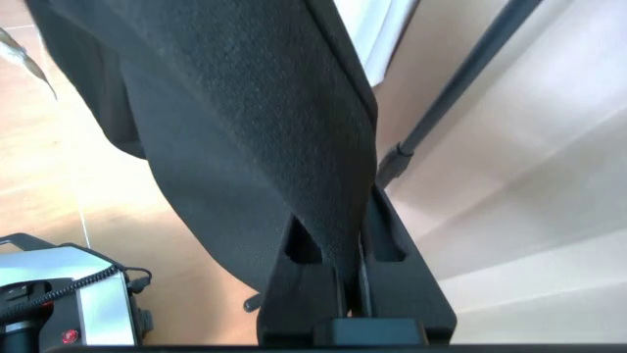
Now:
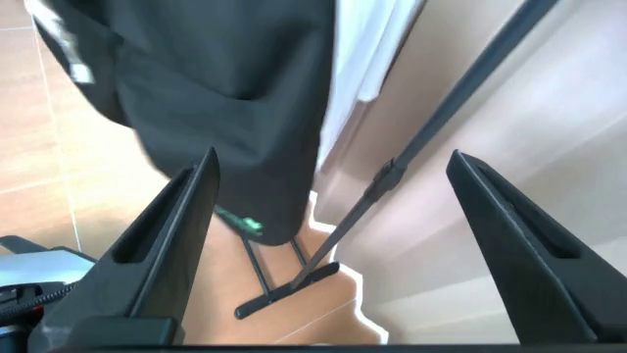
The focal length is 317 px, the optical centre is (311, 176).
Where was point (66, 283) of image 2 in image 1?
[74, 279]
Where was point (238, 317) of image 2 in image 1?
[248, 309]
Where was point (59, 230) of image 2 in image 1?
[69, 227]
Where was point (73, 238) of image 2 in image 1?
[83, 235]
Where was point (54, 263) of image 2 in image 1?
[62, 259]
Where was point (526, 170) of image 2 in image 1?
[540, 153]
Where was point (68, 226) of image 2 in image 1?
[77, 223]
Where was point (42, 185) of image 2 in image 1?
[50, 183]
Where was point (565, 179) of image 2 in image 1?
[583, 162]
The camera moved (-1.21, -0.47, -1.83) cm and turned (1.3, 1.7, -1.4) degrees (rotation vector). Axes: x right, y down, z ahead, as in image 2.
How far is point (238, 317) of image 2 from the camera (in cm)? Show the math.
In image 1: (248, 309)
Lens distortion: small
Without the rotation = (248, 309) rotated by (-1.3, -1.7, 1.4) degrees = (234, 317)
Parallax in x = 234 - 238 = -4 px, too small to triangulate
Depth ≈ 103.0 cm
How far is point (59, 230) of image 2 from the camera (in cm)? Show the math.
In image 1: (69, 227)
Lens distortion: small
Without the rotation = (69, 227) rotated by (-1.3, -1.7, 1.4) degrees = (51, 229)
Parallax in x = 51 - 59 = -8 px, too small to triangulate
Depth ≈ 102.4 cm
